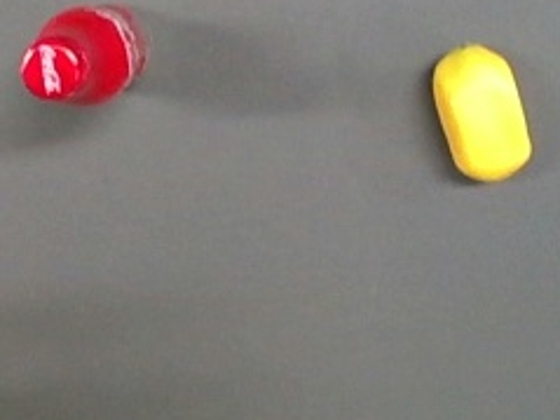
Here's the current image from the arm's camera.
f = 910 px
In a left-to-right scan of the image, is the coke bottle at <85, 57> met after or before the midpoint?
before

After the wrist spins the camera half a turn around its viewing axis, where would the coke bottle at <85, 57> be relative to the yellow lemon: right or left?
right

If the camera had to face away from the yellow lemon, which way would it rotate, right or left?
left

